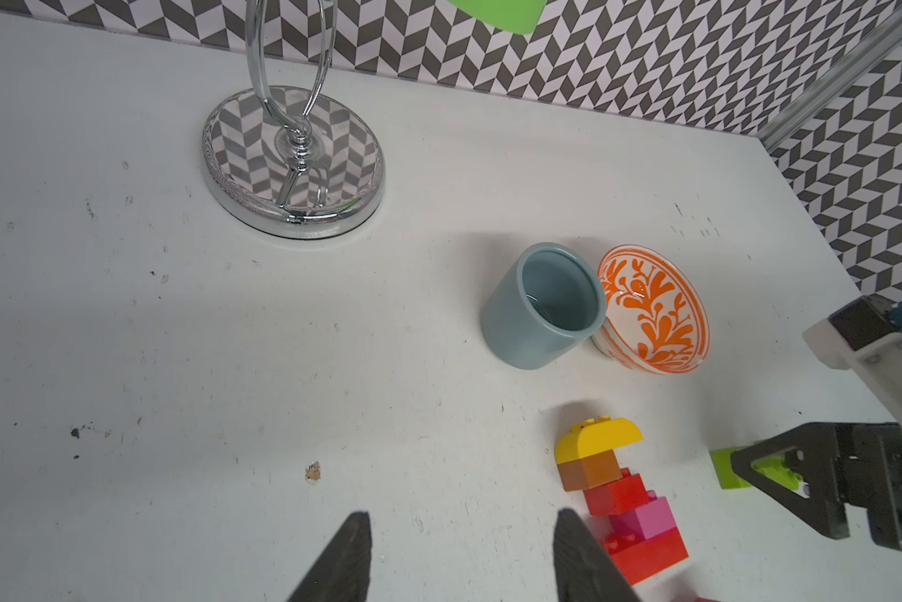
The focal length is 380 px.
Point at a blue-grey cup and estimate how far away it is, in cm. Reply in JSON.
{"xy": [551, 275], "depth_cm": 31.0}
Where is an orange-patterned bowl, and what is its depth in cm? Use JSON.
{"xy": [653, 334], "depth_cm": 36.6}
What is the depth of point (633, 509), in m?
0.272
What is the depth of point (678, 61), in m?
0.533
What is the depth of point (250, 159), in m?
0.301
